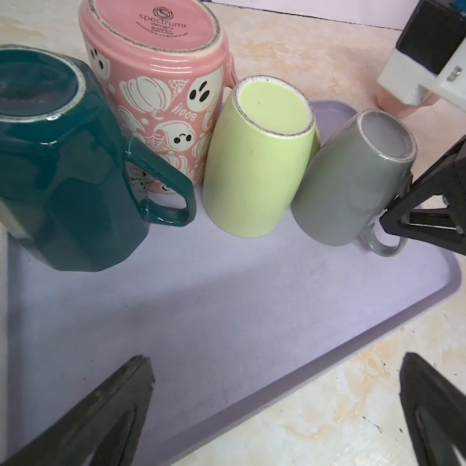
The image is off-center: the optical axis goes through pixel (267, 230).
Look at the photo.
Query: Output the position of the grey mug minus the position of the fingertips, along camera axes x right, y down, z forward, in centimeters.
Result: (6.0, -8.3, 10.3)
